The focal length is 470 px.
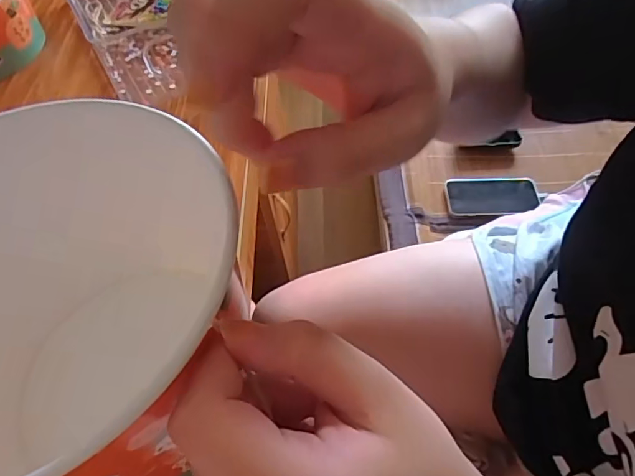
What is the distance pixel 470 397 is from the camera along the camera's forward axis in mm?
471

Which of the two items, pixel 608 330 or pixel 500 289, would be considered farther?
pixel 500 289

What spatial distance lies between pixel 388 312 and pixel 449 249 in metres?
0.11

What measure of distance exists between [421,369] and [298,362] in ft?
1.12

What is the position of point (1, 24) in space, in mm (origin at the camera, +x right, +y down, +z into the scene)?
(-291, -198, 432)

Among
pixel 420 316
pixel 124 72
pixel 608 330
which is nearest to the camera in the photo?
pixel 608 330

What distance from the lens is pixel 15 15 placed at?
0.44m

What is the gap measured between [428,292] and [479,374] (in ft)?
0.30

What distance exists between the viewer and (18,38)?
45.5cm

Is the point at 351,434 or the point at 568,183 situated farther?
the point at 568,183

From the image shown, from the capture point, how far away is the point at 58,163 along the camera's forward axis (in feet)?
0.77

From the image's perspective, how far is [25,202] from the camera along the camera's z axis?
233 mm

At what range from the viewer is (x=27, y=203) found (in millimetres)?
234

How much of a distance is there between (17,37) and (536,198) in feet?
2.35

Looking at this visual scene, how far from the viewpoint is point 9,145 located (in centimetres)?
22.3

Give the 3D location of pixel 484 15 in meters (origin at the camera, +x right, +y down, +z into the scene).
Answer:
(0.128, -0.171, 0.346)

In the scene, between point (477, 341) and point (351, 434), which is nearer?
point (351, 434)

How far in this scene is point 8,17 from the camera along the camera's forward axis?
43.4cm

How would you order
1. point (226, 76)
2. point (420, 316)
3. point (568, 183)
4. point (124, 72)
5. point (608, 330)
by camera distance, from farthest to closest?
point (568, 183), point (420, 316), point (124, 72), point (608, 330), point (226, 76)

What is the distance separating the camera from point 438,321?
0.48m

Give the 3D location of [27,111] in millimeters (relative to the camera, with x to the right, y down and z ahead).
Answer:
(-134, -59, 219)

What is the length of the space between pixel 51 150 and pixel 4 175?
23 millimetres

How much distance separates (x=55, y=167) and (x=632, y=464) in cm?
36.3
